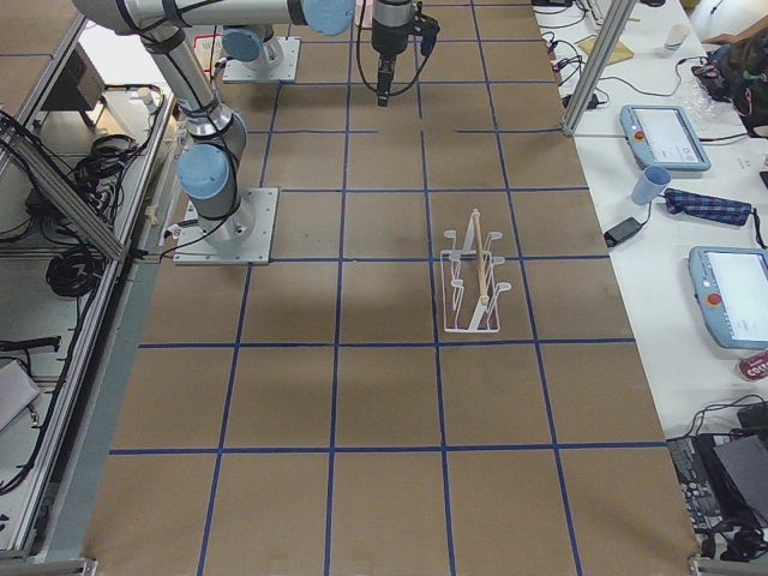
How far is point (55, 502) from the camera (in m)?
1.629
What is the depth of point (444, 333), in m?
1.074
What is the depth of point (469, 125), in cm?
143.7
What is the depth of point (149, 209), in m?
2.259
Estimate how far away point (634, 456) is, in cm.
93.2
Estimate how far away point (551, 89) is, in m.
1.514
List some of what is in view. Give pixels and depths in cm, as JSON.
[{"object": "black power adapter", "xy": [630, 225], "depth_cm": 130.1}, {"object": "blue plaid folded umbrella", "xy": [681, 203], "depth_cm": 132.5}, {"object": "aluminium frame post", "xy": [616, 24], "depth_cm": 109.8}, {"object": "white wire cup rack", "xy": [469, 289], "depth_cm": 112.6}, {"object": "blue cup on desk", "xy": [653, 180], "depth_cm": 130.3}]
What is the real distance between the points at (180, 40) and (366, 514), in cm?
102.7
